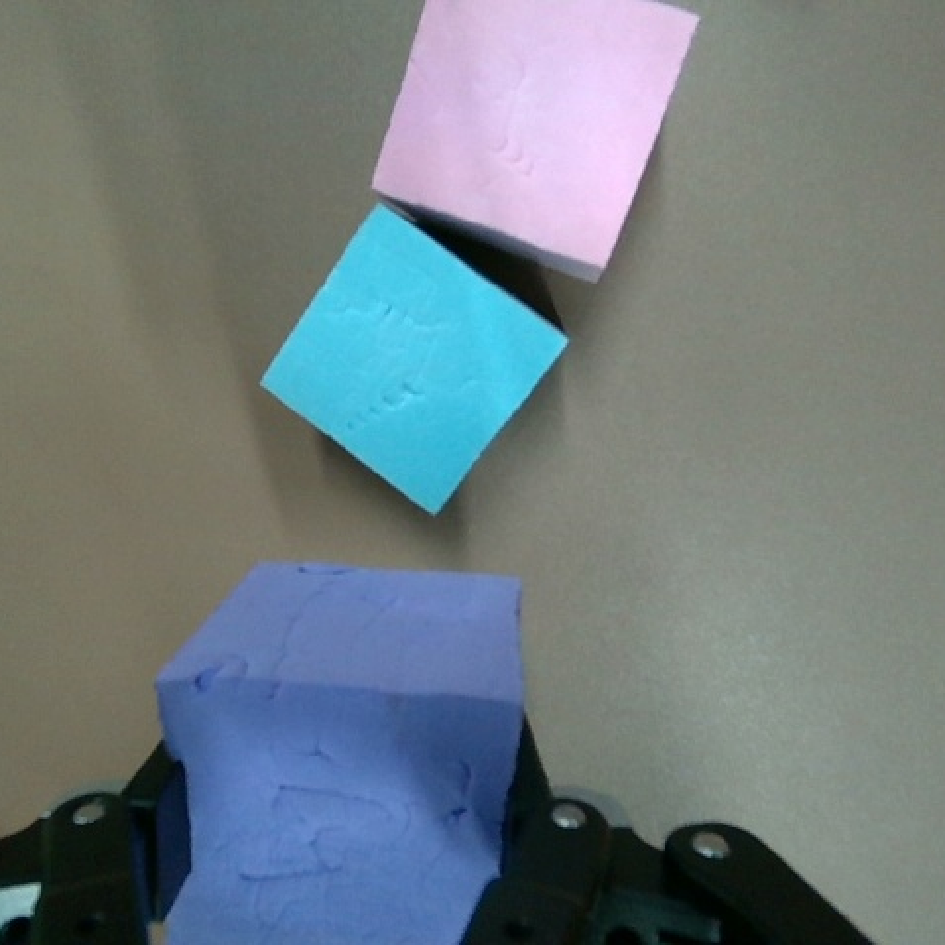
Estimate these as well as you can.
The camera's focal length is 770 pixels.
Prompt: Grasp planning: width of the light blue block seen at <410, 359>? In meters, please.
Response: 0.059 m

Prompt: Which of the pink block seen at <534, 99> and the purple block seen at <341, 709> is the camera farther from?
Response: The pink block

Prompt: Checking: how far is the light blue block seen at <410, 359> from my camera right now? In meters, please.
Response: 0.201 m

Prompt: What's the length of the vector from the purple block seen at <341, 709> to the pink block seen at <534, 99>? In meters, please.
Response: 0.147 m

